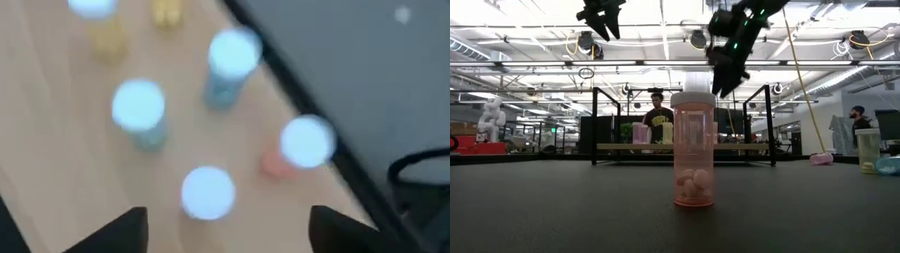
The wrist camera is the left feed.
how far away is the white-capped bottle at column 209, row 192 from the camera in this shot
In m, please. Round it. 0.18
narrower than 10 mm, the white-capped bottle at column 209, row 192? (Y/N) N.
